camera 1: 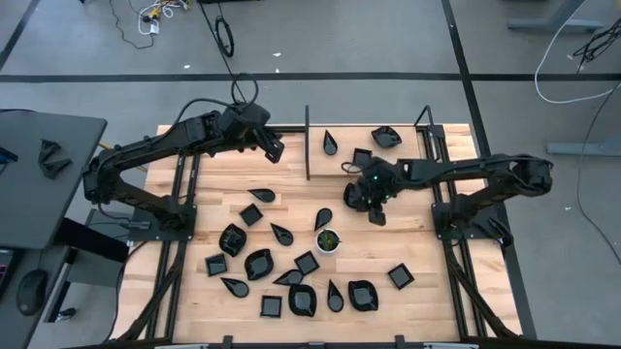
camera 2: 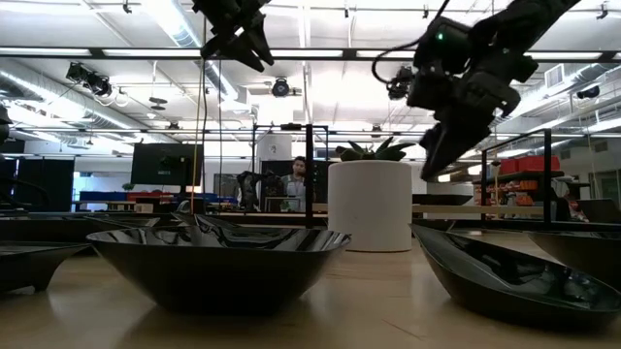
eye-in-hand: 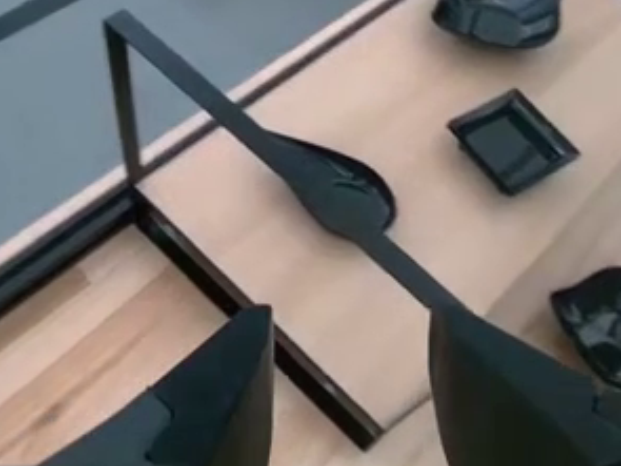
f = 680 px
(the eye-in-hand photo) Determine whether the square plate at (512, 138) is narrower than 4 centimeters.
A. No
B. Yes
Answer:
A
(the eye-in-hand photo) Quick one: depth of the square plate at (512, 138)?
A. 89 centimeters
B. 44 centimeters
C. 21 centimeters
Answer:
B
